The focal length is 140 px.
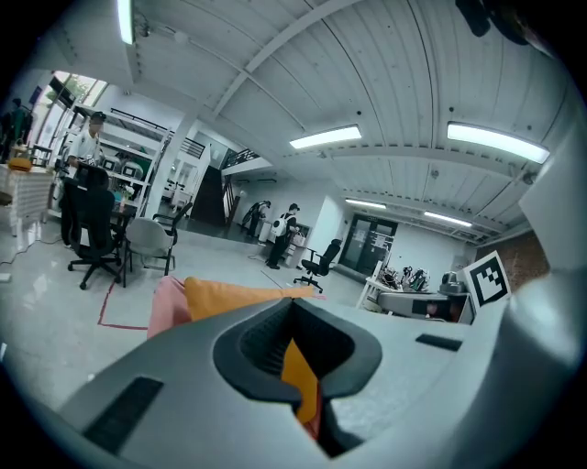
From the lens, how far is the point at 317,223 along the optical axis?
392.6 centimetres

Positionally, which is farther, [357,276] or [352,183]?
[357,276]

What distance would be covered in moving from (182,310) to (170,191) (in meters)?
7.175

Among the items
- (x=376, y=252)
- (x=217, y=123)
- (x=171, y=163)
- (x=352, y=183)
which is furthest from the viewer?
(x=376, y=252)

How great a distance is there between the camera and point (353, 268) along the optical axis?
5002 mm

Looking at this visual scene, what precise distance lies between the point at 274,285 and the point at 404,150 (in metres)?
3.152

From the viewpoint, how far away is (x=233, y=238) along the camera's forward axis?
3576 mm

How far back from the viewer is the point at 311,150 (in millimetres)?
2783

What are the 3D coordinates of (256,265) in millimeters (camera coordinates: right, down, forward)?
(-820, 769, 3127)

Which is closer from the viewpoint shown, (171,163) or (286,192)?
(171,163)

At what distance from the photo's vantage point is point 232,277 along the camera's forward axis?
2183 millimetres

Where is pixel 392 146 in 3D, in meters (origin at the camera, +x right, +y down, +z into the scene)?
(1.601, -1.379, 1.699)

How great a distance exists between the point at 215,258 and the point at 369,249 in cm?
501.6

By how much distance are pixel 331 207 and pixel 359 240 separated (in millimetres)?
1989

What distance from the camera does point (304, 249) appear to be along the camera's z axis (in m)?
3.799

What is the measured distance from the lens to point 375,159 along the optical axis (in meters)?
2.218

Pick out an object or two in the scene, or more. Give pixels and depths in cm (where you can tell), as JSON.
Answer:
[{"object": "pillow", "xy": [233, 296], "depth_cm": 30.9}, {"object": "seat", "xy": [149, 237]}]

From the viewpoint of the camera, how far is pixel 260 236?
15.750ft
